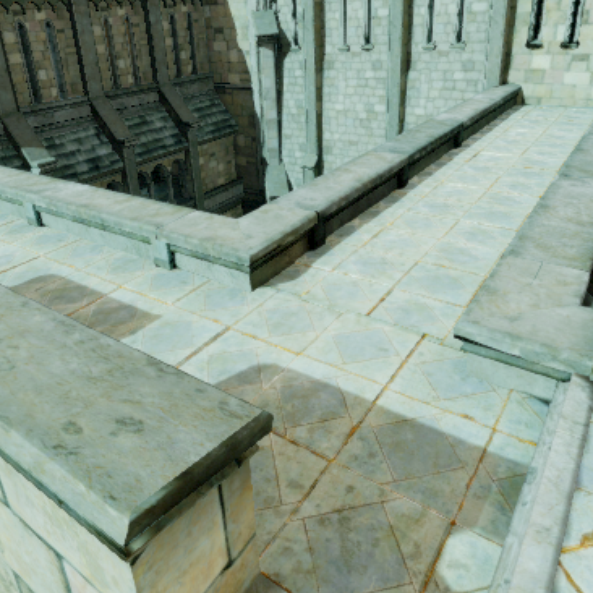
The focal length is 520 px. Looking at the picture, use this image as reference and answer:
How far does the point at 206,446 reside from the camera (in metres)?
1.80

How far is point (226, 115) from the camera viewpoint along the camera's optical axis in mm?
21728

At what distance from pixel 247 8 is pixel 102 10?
18.8 ft

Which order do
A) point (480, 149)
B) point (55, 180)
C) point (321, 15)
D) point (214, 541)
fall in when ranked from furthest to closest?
point (321, 15), point (480, 149), point (55, 180), point (214, 541)

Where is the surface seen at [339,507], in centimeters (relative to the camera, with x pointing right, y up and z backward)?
(28, -141, -382)

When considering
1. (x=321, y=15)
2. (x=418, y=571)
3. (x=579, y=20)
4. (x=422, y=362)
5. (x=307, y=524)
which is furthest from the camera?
(x=321, y=15)

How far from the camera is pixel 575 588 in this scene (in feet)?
9.85

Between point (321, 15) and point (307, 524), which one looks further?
point (321, 15)

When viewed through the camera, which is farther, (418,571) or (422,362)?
(422,362)

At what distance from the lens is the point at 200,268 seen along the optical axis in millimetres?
6751

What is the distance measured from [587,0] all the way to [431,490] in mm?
15576

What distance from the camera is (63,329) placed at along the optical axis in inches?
98.0

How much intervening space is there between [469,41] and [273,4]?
25.5 feet

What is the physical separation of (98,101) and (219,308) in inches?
558

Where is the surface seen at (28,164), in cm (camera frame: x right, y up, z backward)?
(-821, 405, -1497)

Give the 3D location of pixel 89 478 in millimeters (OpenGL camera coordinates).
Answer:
(-627, -536, -1621)

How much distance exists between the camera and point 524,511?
3.48m

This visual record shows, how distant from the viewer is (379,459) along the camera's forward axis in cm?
419

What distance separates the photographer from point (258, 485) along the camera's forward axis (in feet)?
13.1

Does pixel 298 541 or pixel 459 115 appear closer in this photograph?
pixel 298 541

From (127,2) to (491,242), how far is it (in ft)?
53.9

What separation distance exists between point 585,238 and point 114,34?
17117mm

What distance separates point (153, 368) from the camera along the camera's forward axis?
7.31 feet
